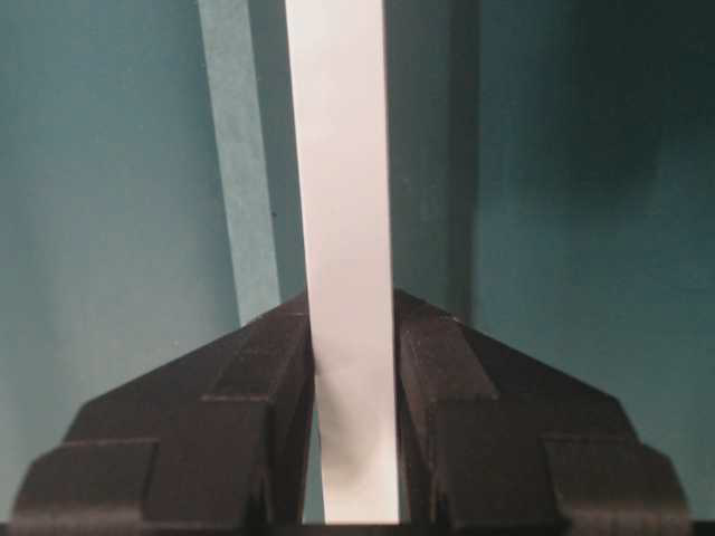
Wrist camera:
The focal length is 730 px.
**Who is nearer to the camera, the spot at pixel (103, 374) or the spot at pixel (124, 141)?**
the spot at pixel (124, 141)

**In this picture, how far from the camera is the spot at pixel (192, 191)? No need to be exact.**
I'd say 186 mm.

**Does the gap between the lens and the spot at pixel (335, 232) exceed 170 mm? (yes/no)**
No.

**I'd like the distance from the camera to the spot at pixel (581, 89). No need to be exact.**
Maybe 172 mm.

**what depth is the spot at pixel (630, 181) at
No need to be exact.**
Estimated at 180 mm.

